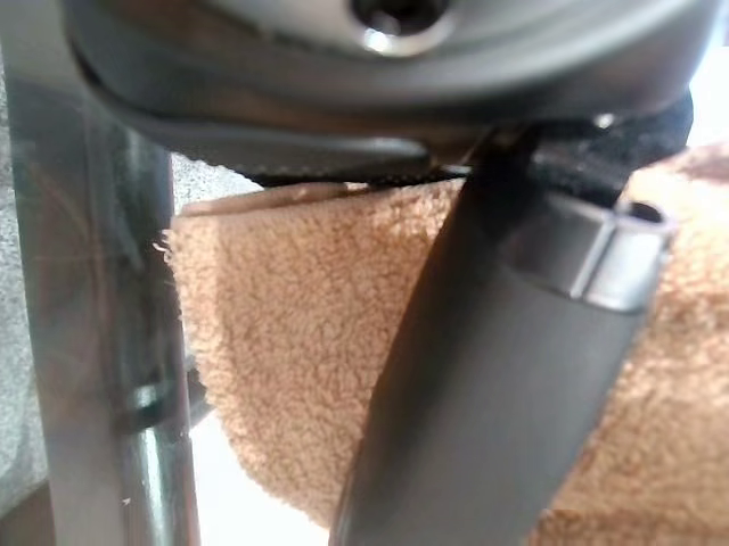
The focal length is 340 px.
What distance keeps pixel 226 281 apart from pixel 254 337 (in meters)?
0.016

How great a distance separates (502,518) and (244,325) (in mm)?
71

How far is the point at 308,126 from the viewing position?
0.054 m

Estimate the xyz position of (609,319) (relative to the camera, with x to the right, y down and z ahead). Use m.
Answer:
(0.035, 0.005, 0.054)

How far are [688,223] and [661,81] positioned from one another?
38 mm

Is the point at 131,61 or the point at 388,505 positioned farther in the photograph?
the point at 388,505

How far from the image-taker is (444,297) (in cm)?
6.1

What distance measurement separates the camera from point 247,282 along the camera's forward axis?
0.089 meters

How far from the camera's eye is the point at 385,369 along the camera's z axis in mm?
74

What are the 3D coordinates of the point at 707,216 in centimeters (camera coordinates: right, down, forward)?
(6.7, -1.4, 7.2)

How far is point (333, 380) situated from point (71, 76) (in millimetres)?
168

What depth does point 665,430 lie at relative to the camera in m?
0.070

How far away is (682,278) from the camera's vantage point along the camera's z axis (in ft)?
0.226

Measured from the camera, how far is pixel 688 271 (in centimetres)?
6.9

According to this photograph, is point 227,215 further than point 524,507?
Yes

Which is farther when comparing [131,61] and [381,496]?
[381,496]

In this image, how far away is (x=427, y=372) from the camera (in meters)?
0.064
